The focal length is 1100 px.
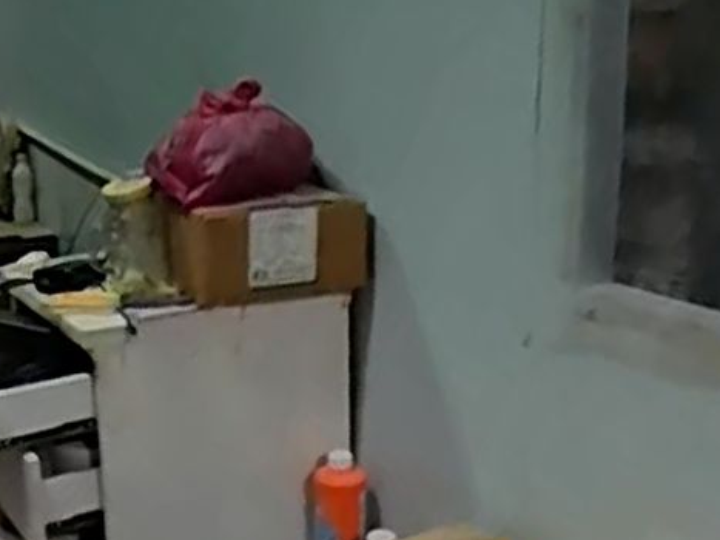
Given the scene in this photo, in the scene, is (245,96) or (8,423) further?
(245,96)

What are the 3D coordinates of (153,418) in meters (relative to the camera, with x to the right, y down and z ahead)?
(-0.269, 0.194, 1.426)

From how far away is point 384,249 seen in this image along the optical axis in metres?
1.466

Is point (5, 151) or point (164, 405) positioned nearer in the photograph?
point (164, 405)

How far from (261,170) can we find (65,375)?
1.200 ft

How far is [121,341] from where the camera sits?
1365mm

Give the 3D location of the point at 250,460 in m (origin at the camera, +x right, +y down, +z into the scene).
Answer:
(-0.151, 0.262, 1.515)

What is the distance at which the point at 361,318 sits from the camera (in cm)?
150.7

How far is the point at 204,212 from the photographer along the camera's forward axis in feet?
4.488

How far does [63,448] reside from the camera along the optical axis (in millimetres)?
1409

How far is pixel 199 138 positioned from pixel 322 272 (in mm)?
237

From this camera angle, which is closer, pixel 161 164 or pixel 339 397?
pixel 161 164

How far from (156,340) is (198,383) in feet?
0.307

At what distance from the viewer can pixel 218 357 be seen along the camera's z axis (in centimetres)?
143.0

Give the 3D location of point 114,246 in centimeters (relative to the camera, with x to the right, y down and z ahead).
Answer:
(-32.0, -3.1, 142.9)

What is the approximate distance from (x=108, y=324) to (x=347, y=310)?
328 millimetres

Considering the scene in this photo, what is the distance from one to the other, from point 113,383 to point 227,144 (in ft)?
1.092

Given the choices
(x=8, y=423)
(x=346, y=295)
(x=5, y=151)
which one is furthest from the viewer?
(x=5, y=151)

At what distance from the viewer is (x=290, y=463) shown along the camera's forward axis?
60.66 inches

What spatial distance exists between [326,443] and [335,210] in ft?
1.129

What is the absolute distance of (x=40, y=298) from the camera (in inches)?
57.52

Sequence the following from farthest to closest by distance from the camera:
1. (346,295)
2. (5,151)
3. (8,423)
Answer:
(5,151) → (346,295) → (8,423)

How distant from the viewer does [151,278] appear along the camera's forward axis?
145.2cm
